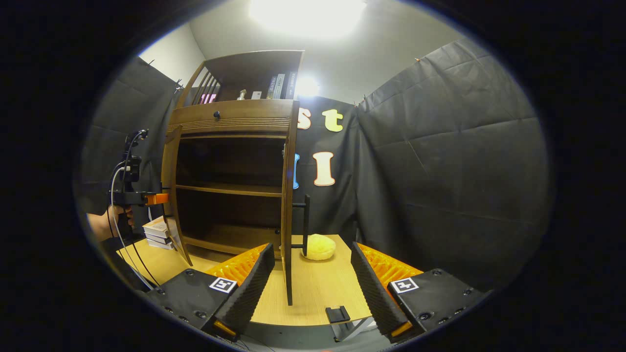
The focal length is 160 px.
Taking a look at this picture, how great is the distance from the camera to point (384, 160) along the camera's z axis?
0.939m

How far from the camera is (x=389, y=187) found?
901mm

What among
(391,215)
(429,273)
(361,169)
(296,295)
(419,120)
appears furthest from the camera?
(361,169)

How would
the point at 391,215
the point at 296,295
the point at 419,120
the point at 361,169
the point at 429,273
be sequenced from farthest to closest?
the point at 361,169
the point at 391,215
the point at 419,120
the point at 296,295
the point at 429,273

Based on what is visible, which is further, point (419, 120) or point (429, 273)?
point (419, 120)

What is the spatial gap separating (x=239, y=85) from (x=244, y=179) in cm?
69.8

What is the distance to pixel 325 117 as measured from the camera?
136.3 cm

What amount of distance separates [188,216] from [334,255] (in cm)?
84.4

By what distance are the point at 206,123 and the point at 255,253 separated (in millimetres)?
586

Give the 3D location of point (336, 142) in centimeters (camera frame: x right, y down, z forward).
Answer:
(19.8, -37.0, 133.0)

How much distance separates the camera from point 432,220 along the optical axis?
525 mm

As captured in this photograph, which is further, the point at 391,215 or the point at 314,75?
the point at 314,75

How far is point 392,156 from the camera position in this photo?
85.7 centimetres

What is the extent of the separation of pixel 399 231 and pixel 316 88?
1.666 metres

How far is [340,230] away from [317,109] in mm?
1260

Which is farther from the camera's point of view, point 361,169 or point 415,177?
point 361,169

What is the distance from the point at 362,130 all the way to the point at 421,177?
821 millimetres

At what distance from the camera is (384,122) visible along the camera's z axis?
3.060 ft

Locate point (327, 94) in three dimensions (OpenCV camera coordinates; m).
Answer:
(0.140, -1.025, 1.429)

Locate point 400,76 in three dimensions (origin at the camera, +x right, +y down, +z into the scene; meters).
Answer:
(0.559, -0.760, 0.691)

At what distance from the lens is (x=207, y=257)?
0.535m

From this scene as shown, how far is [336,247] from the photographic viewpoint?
2.773 feet

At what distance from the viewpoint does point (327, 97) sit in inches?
56.32
